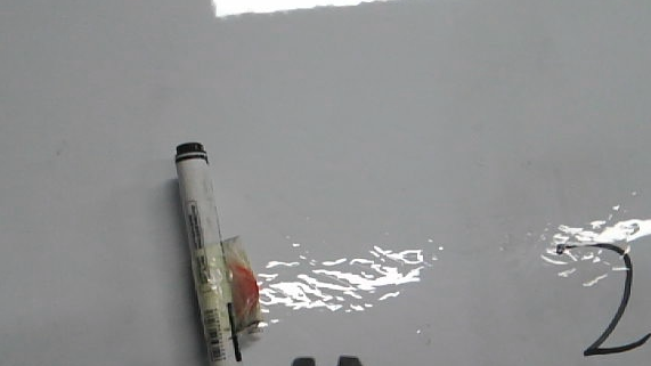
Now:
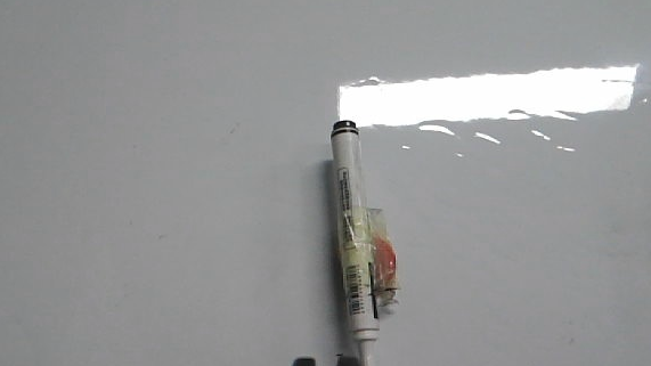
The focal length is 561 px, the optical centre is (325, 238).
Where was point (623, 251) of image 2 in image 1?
[476, 247]
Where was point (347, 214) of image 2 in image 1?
[200, 254]
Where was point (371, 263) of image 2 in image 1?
[230, 304]
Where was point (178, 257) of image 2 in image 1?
[14, 310]
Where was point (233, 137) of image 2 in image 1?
[60, 159]
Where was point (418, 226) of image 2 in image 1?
[280, 243]
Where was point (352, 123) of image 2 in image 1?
[198, 145]
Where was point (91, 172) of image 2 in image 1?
out of view
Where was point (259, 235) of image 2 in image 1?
[106, 274]
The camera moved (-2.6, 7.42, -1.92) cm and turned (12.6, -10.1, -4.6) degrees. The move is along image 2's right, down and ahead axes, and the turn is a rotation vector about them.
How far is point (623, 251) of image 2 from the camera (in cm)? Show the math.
In image 1: (476, 247)
Lens distortion: small
Corrected for the turn = (476, 247) rotated by (-12.6, 10.1, 4.6) degrees = (589, 396)
Disparity in y = 396 - 251 = 145 px
Pixels from centre = 396 - 238 = 158 px
Depth = (focal length × move down - pixels from centre × move ahead) / disparity = (561 × 7.42 - 158 × (-1.92)) / 145 = (4162.62 - (-303.36)) / 145 = 4465.98 / 145 = 30.8 cm
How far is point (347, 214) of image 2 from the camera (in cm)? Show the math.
In image 1: (200, 254)
Lens distortion: small
Corrected for the turn = (200, 254) rotated by (-12.6, 10.1, 4.6) degrees = (293, 372)
Disparity in y = 372 - 214 = 158 px
Pixels from centre = 372 - 238 = 134 px
Depth = (focal length × move down - pixels from centre × move ahead) / disparity = (561 × 7.42 - 134 × (-1.92)) / 158 = (4162.62 - (-257.28)) / 158 = 4419.9 / 158 = 28.0 cm
